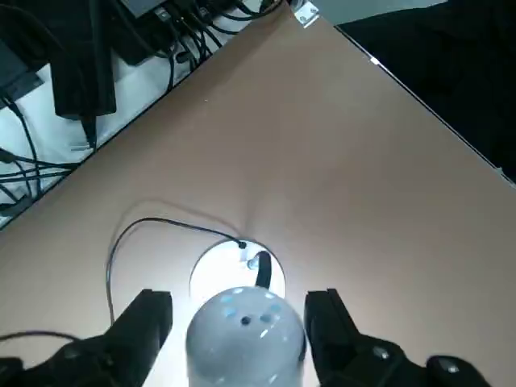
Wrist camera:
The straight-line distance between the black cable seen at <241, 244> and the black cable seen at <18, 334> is 32.0 centimetres.
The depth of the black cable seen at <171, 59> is 50.6 centimetres.
